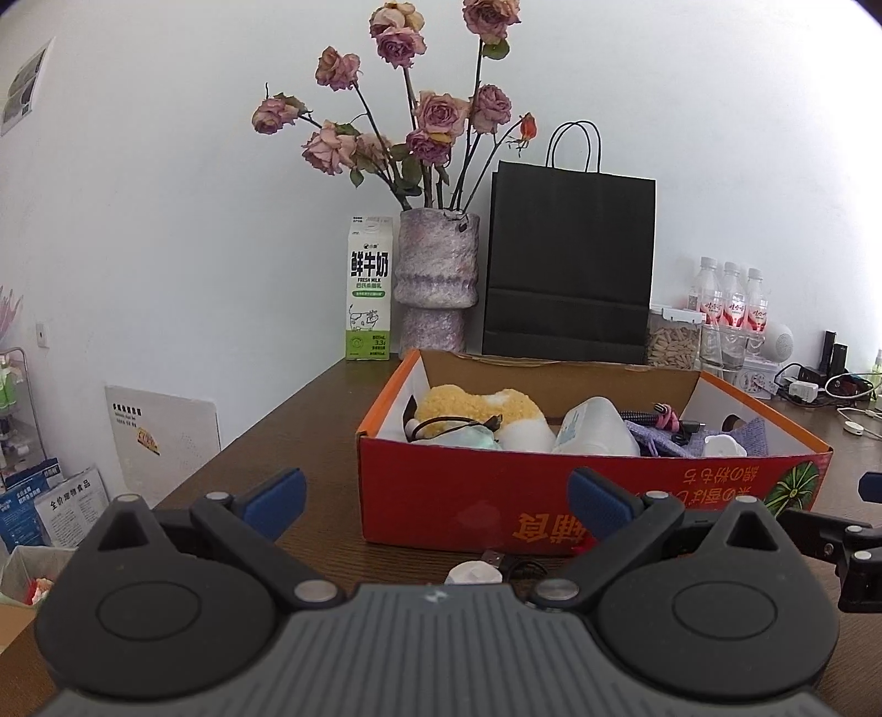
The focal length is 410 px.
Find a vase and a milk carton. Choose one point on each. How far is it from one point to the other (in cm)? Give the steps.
Vase: at (436, 269), depth ≈ 59.5 cm
Milk carton: at (369, 287), depth ≈ 64.0 cm
Gap across the image ≈ 10.8 cm
Depth gap = 64.0 - 59.5 = 4.5 cm
Total distance = √(gap across the image² + depth gap²) = √(10.8² + 4.5²) = 11.7 cm
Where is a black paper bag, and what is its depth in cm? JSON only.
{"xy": [571, 237], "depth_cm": 57.9}
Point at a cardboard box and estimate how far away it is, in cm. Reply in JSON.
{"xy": [424, 496], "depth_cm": 21.3}
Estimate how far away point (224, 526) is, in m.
0.08
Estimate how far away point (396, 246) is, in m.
0.65
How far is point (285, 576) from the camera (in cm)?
6.3
